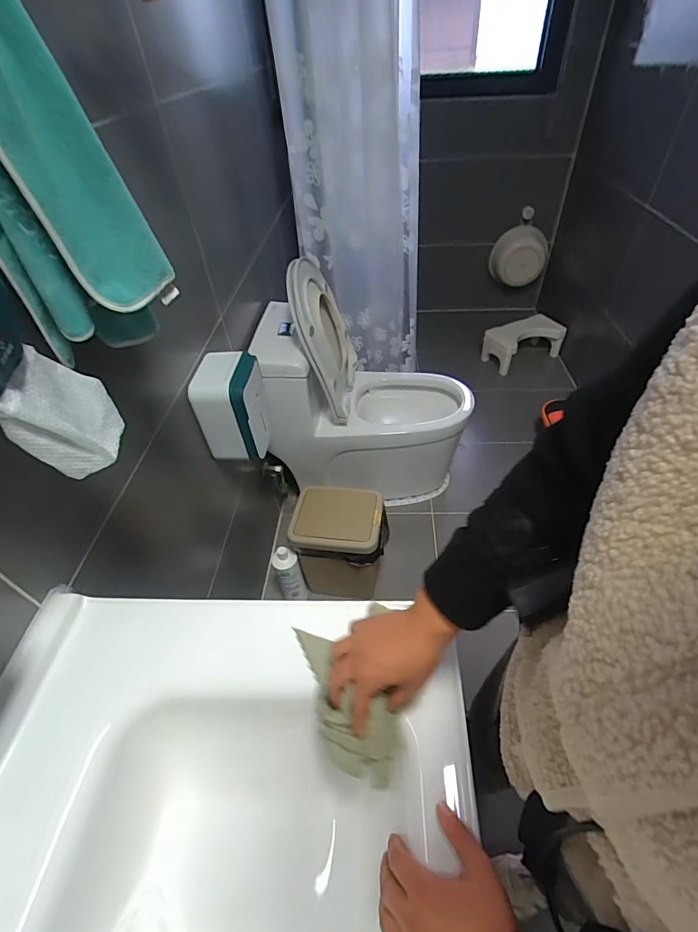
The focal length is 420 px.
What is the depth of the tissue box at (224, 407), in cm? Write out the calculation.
Edges: (230, 351), (230, 460)
True size ≈ 25.4 cm
Size in the image = 460 − 351 = 109 px
Depth = focal length × true size ÷ size in the image = 420 × 25.4 ÷ 109 = 97.9 cm
